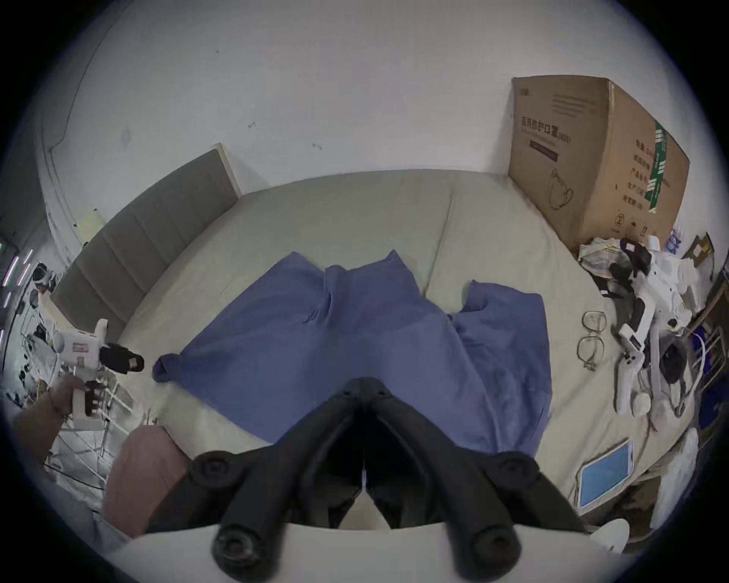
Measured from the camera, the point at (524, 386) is 9.1 in away.
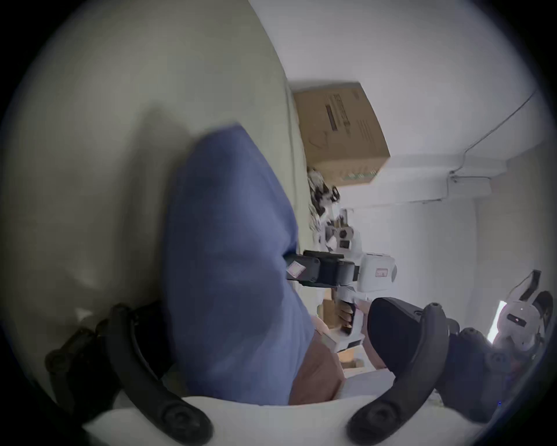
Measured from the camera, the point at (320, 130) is 33.0 in away.
